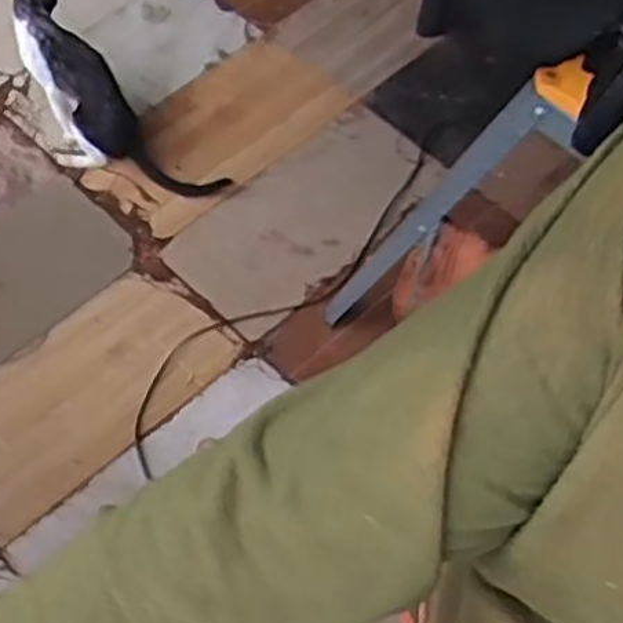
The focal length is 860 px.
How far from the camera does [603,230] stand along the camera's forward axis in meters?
0.279

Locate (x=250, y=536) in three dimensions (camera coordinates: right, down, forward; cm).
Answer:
(-2.7, 10.0, 37.2)

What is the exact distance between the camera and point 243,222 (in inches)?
71.25

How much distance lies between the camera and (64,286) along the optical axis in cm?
174.3

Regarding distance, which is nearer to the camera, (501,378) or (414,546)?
(501,378)

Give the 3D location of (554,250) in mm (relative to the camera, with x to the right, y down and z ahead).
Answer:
(77, -19, 294)

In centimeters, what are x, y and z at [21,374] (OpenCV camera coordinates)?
(-55.2, 11.9, 158.0)

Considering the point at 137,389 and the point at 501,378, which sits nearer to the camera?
the point at 501,378

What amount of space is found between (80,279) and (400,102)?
0.828 m

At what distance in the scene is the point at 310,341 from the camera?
5.466 ft

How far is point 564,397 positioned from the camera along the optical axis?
0.294m

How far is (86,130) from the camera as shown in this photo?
1811 mm

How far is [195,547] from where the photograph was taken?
14.89 inches

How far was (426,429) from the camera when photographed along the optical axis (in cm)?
31.3

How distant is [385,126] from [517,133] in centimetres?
78.7

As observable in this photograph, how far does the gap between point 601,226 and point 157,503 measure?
220 millimetres

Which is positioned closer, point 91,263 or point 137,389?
point 137,389

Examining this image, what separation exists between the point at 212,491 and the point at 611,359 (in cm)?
17.9

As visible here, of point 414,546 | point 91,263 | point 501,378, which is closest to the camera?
point 501,378

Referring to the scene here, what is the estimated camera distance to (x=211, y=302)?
67.79 inches

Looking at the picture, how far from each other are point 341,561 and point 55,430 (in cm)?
131.5

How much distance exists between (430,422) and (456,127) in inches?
70.92

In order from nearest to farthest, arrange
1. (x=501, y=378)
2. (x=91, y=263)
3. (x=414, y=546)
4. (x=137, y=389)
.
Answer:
(x=501, y=378), (x=414, y=546), (x=137, y=389), (x=91, y=263)
